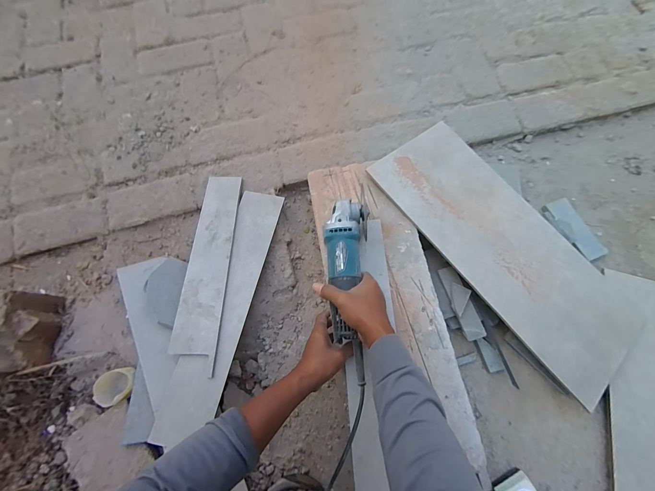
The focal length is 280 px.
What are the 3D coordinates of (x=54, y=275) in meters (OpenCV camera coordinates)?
(-0.651, 0.072, 0.674)

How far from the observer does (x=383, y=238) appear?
1.861ft

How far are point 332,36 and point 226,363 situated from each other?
2.987 ft

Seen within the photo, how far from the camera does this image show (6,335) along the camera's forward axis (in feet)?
1.70

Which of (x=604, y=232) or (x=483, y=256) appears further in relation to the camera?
(x=604, y=232)

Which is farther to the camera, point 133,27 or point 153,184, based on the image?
point 133,27

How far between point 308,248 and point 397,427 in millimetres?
430

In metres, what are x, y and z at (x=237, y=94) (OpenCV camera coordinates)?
(-0.247, -0.413, 0.774)

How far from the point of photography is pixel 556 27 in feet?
2.80

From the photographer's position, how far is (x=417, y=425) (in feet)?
1.01

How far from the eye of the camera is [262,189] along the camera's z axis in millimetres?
685

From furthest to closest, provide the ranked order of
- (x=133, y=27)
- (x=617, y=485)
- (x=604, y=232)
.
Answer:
(x=133, y=27) > (x=604, y=232) > (x=617, y=485)

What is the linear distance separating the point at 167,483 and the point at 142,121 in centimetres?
81.3

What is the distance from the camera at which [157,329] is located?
57.1 cm

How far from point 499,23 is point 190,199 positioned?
1.02 m

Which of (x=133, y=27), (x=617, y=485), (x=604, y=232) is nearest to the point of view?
(x=617, y=485)

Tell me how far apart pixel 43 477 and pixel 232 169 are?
69.8 centimetres

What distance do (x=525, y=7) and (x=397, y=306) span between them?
1.04 m

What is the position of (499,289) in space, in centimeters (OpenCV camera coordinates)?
(33.3, 8.5, 54.7)

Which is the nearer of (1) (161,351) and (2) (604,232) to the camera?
(1) (161,351)

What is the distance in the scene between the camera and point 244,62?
0.81m

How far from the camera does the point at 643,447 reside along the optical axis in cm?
49.2

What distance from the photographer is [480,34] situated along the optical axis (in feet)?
2.70
